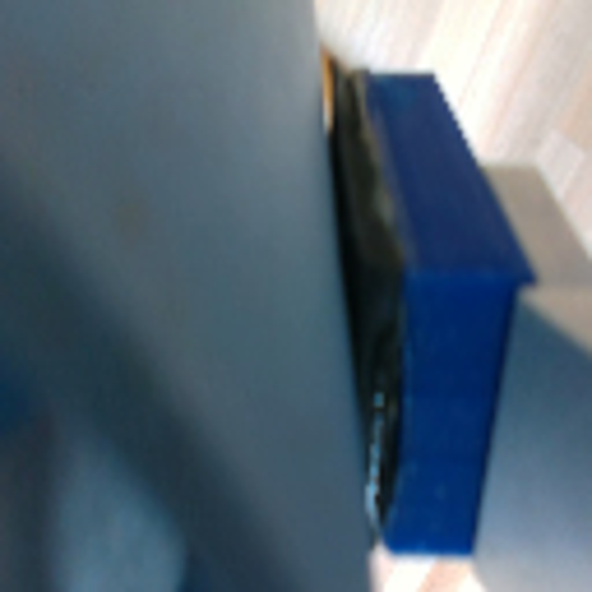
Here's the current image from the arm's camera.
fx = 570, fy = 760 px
Prompt: Please give distance of the spot at pixel (353, 48) from the spot at pixel (474, 113). I need it in cm. Tell me briefly.
Response: Around 8.6 cm, point to point.

Prompt: How far does the spot at pixel (497, 122) lie from the point of view of this shot, in cm? Tell me briefly.
Response: It's about 37.2 cm away.

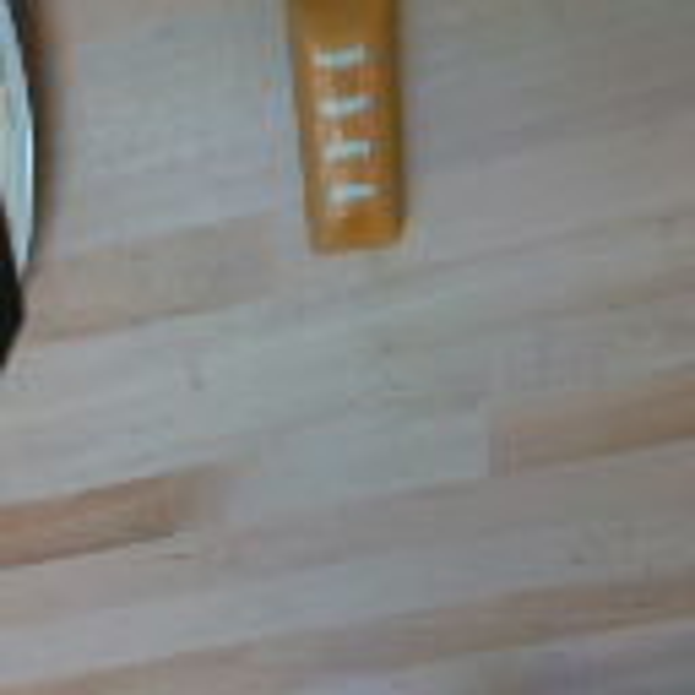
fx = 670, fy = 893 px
Prompt: Please give distance of the spot at pixel (268, 475) from the spot at pixel (192, 409). I need it in cm. Tell me briefly.
Response: Around 5.3 cm, point to point.

Prompt: How far does the spot at pixel (589, 171) lie from the point of view of this shot, in cm? Tell me briefly.
Response: It's about 32.7 cm away.

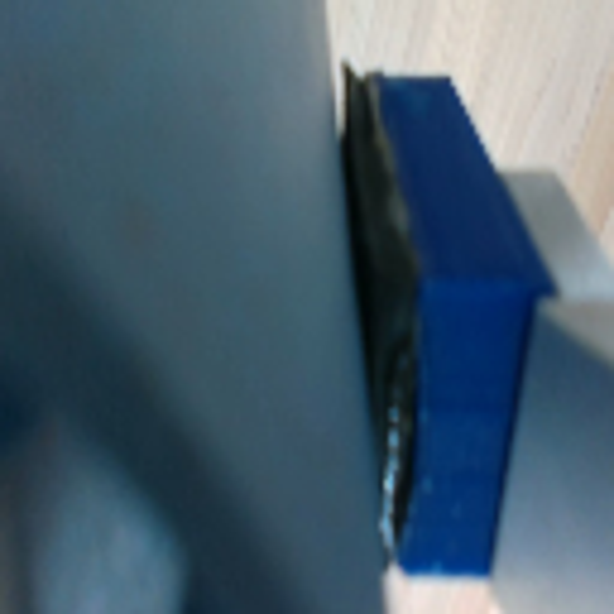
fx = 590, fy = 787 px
Prompt: Please give distance of the spot at pixel (472, 31) from the spot at pixel (371, 35). I need it in cm. Tell me briefly.
Response: Around 8.8 cm, point to point.

Prompt: How far does the spot at pixel (515, 127) lie from the point of view of this shot, in cm? Tell me briefly.
Response: It's about 56.4 cm away.

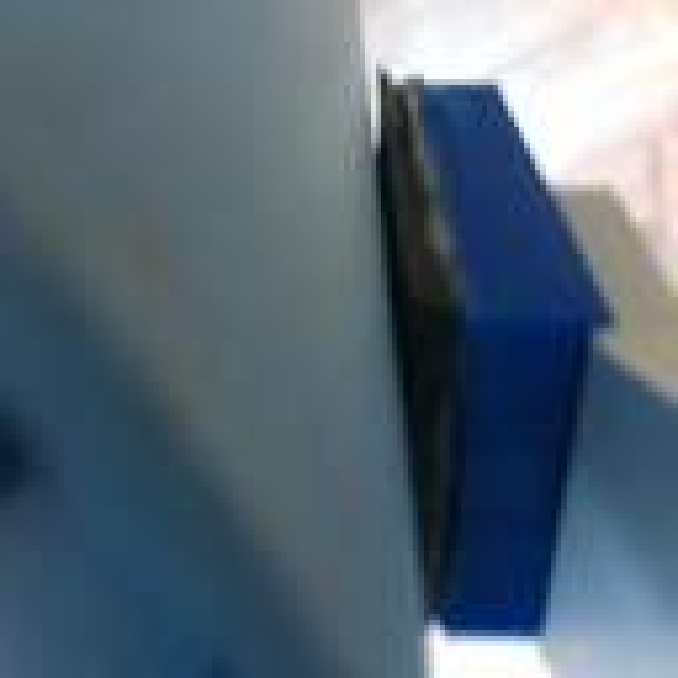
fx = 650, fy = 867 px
Prompt: Please give distance of the spot at pixel (495, 50) from the spot at pixel (601, 124). I need it in cm. Tell me briefly.
Response: Around 4.1 cm, point to point.

Prompt: How far does the spot at pixel (585, 129) lie from the point of view of this shot, in cm? Tell me briefly.
Response: It's about 22.4 cm away.

